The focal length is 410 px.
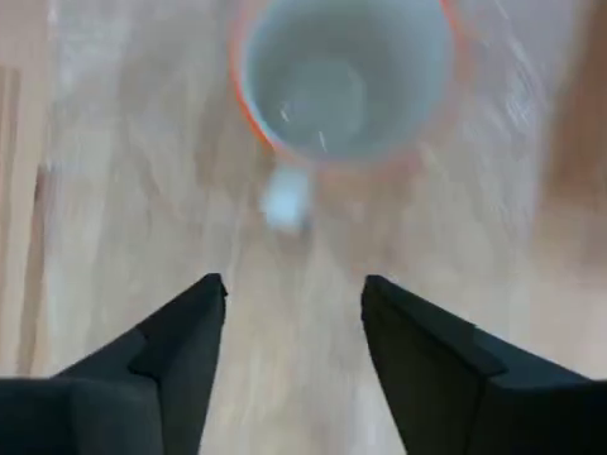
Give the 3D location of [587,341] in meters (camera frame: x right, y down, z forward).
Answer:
(0.179, 0.073, 0.275)

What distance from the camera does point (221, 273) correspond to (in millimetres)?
255

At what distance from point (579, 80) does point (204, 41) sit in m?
0.223

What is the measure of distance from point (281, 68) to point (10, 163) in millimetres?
177

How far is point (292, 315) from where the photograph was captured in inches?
10.27

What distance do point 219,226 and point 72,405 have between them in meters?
0.221

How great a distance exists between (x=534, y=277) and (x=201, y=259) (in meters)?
0.208

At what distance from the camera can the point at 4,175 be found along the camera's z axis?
23.9 centimetres

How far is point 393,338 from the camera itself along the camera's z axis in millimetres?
89

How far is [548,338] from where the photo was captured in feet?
0.896

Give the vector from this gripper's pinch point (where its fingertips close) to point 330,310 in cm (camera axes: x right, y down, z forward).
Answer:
(1.6, 3.3, 15.3)

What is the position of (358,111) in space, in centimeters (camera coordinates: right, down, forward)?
(3.2, -6.9, 24.9)

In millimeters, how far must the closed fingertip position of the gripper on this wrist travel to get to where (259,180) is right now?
151

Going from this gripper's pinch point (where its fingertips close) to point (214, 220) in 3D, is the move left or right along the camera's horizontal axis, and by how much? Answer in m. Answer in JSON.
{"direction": "left", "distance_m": 0.056}

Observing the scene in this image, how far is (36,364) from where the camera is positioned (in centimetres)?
25.4

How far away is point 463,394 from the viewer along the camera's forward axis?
6.6cm

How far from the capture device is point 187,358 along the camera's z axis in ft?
0.223

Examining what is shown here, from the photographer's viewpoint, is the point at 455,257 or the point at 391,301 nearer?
the point at 391,301

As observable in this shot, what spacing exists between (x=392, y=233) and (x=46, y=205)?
21.7cm

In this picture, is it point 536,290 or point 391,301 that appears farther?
point 536,290

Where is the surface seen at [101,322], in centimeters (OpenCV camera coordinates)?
(-13.1, 6.2, 25.3)

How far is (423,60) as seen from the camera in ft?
0.815

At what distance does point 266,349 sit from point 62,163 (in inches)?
6.82

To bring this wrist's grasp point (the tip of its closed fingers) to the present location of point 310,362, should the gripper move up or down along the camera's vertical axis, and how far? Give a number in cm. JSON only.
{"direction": "down", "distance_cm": 6.8}

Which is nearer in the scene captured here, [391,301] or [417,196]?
[391,301]
